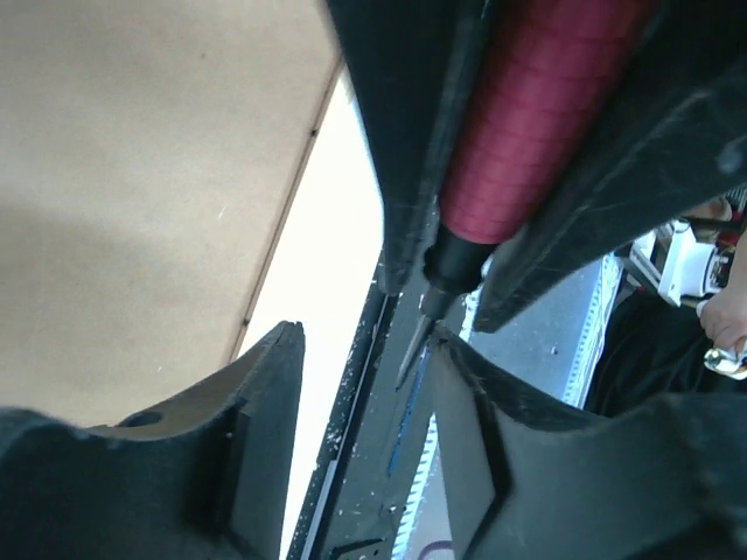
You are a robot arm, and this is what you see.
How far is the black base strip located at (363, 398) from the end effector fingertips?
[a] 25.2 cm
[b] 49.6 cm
a
